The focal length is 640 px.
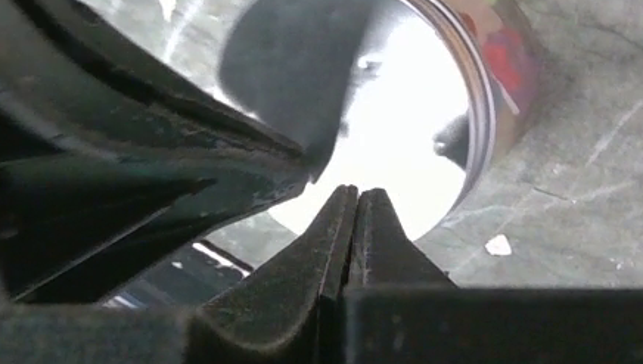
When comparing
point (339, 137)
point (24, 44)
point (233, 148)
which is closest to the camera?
point (24, 44)

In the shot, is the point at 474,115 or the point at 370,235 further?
the point at 474,115

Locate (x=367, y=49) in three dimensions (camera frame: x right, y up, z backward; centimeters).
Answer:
(1.2, 3.5, -16.5)

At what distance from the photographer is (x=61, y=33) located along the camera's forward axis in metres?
0.117

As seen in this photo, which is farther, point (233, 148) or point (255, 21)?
point (255, 21)

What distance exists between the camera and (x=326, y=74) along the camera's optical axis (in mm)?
174

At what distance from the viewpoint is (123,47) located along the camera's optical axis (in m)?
0.136

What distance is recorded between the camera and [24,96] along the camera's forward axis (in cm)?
9.3

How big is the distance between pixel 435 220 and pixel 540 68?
73mm

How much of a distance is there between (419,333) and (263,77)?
0.157 metres

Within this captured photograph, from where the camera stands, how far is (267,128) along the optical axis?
170mm

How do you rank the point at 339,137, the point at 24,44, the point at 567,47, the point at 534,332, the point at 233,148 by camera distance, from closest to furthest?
the point at 534,332, the point at 24,44, the point at 233,148, the point at 339,137, the point at 567,47

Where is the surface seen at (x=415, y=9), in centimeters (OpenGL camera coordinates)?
(2.3, 4.3, -15.5)

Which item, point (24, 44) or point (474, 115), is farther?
point (474, 115)

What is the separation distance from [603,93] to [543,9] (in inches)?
1.34

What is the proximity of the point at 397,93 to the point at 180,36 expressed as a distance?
0.505ft

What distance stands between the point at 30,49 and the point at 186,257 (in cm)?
24.8

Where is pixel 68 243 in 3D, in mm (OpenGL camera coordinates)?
(-53, -13, -142)

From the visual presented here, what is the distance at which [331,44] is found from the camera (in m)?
0.170

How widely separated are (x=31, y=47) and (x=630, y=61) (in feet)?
0.554

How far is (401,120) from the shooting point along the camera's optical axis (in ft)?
0.547

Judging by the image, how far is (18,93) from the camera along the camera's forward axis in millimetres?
91

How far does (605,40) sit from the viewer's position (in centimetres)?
19.3
